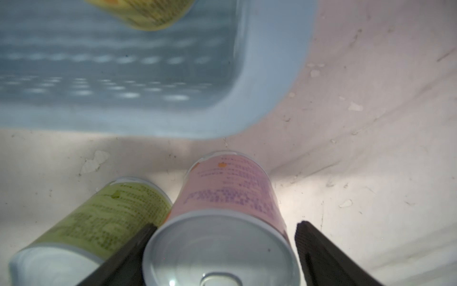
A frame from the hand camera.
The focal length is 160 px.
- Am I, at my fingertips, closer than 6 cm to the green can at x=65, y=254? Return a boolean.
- False
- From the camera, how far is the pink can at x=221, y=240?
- 6.7 cm.
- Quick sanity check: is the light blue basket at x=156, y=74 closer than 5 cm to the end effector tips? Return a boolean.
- False
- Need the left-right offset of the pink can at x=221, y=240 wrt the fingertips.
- Left 0.2 cm.
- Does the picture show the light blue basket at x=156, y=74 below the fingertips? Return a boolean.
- False.
